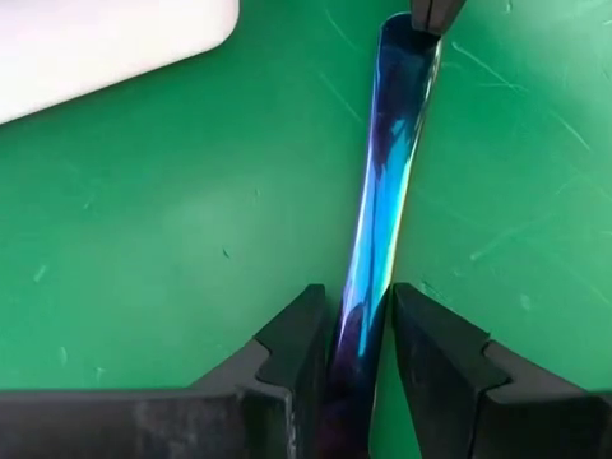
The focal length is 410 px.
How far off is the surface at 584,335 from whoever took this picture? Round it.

About 9 cm

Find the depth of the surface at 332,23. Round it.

About 11 cm

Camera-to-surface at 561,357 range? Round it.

About 9 cm

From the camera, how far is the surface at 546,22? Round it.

About 11 cm

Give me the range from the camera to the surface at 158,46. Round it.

About 11 cm

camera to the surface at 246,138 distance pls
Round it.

About 10 cm

